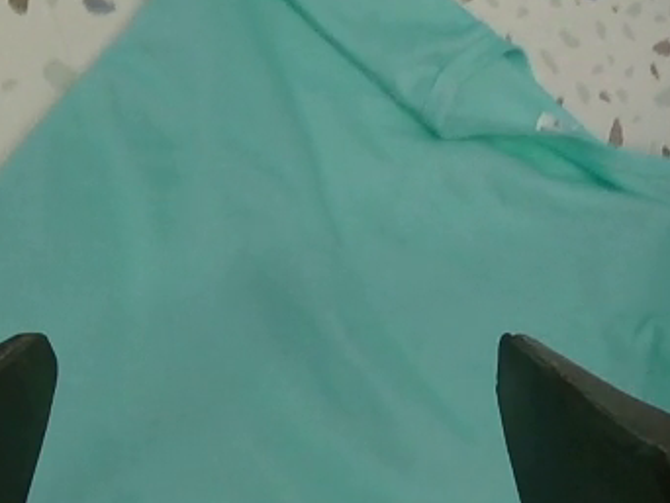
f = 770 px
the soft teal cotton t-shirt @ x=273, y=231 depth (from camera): 397 millimeters
